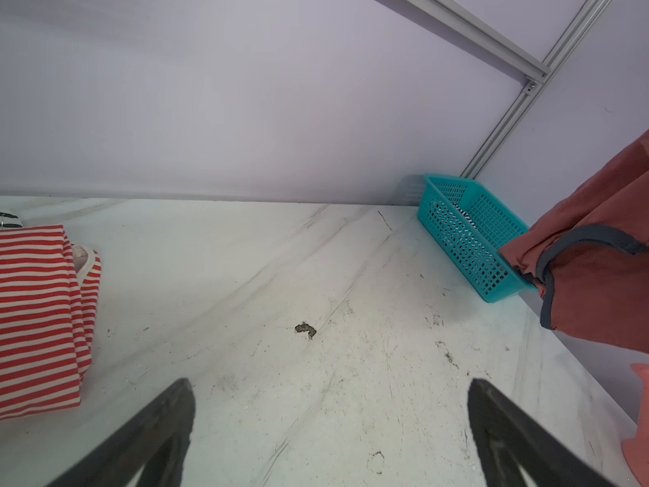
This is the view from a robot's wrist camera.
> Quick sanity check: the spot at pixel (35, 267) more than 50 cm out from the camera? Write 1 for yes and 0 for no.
0
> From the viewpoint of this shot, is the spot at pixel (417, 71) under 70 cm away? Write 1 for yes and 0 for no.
1
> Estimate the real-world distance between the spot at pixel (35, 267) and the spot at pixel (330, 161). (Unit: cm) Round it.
47 cm.
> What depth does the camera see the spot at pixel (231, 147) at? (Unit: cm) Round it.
49 cm.
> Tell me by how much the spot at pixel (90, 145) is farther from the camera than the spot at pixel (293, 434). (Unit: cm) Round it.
10 cm.
